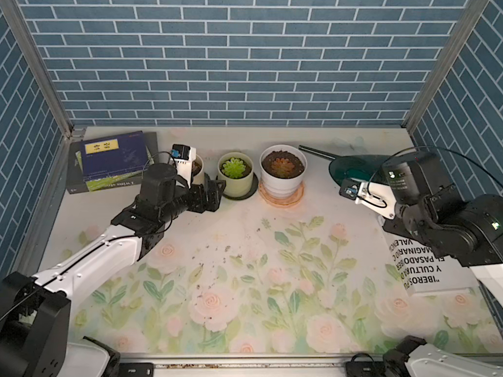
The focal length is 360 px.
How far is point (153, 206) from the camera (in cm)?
65.5
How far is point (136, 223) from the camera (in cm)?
63.2
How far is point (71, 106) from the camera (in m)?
1.21
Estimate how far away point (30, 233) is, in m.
1.03
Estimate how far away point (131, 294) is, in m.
0.87
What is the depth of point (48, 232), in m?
0.99
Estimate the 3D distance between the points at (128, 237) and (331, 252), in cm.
58.3
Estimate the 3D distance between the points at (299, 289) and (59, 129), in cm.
93.3
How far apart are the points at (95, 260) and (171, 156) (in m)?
0.27
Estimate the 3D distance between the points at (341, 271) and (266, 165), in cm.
33.7
